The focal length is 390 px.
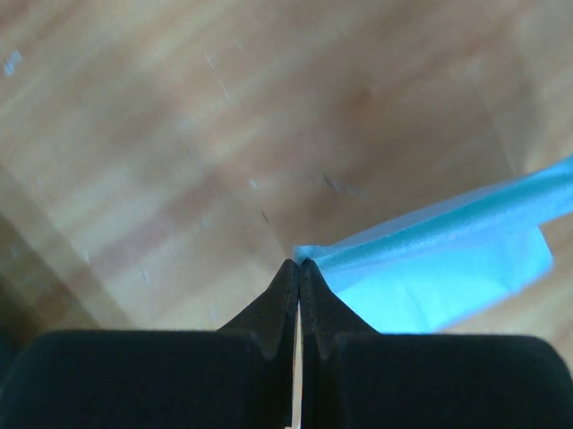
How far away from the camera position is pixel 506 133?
7.40 inches

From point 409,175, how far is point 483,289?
82 mm

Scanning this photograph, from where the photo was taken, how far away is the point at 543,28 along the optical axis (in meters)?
0.17

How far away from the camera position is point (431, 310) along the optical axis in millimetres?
211

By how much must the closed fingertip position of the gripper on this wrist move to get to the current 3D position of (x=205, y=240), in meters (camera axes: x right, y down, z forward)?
(-0.044, -0.007, 0.038)

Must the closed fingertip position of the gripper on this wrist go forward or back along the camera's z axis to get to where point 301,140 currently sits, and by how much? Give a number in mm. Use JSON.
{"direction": "forward", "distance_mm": 29}

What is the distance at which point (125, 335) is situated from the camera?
3.4 cm

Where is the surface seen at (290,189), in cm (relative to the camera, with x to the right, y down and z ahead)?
(0.2, -1.2, 18.4)

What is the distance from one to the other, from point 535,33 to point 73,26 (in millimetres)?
202

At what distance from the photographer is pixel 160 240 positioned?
184 mm

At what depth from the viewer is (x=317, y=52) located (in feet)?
0.55

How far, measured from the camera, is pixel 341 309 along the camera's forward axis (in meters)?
0.09

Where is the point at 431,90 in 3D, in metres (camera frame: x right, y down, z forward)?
(0.068, -0.058, 0.178)

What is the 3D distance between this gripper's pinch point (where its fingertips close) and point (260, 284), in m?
0.05

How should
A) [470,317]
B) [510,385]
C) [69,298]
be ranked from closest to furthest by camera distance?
1. [510,385]
2. [69,298]
3. [470,317]

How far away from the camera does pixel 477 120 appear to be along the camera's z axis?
18.4 cm

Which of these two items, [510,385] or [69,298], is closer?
[510,385]

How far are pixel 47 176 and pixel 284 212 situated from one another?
0.343 feet

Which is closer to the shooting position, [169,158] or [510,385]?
[510,385]

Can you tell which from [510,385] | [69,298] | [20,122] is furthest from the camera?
[69,298]

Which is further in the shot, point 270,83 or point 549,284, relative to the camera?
point 549,284

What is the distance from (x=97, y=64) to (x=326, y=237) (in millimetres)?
125

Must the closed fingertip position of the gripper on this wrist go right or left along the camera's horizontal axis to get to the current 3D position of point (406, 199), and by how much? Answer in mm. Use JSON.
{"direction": "right", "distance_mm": 54}

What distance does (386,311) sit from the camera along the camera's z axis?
20.8cm

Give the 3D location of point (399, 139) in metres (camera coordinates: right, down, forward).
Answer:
(0.054, -0.036, 0.183)

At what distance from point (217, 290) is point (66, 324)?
0.244ft

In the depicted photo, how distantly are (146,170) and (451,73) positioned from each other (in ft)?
0.48
